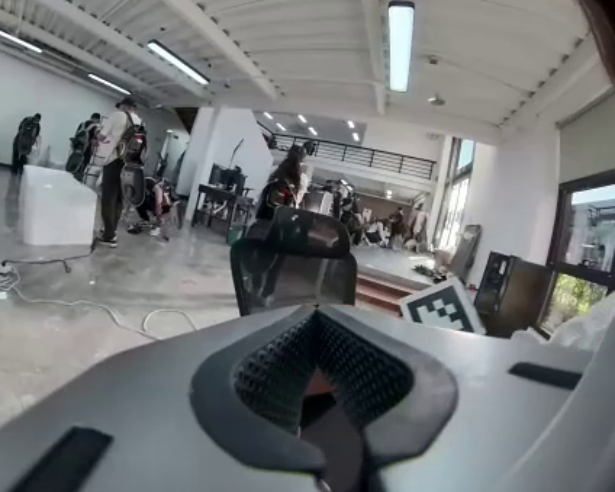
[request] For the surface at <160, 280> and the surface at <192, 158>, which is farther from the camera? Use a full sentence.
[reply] Depth comparison of the surface at <160, 280> and the surface at <192, 158>: the farther is the surface at <192, 158>.
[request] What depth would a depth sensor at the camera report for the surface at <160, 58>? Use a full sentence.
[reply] Measured from the camera, the surface at <160, 58> is 263 cm away.
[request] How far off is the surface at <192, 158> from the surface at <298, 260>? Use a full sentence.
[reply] The actual distance between the surface at <298, 260> and the surface at <192, 158> is close to 487 cm.
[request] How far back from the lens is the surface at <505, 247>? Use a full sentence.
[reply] The z-distance from the camera to the surface at <505, 247> is 224 cm.
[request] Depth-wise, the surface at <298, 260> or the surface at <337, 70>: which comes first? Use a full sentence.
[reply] Looking at the surface at <298, 260> and the surface at <337, 70>, the camera sits closer to the surface at <298, 260>.
